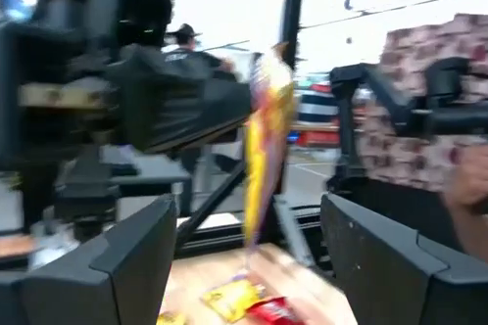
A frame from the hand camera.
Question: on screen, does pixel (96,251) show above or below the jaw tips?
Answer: below

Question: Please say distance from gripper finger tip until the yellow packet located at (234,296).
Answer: 40.5 centimeters

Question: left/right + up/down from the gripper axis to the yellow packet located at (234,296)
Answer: 0.9 centimeters right, 30.3 centimeters down

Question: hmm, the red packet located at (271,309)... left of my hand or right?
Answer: right

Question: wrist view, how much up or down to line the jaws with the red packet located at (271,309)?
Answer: 30.0 centimeters down

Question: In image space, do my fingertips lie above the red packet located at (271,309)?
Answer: yes

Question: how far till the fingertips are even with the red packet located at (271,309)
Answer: 24.0 centimeters

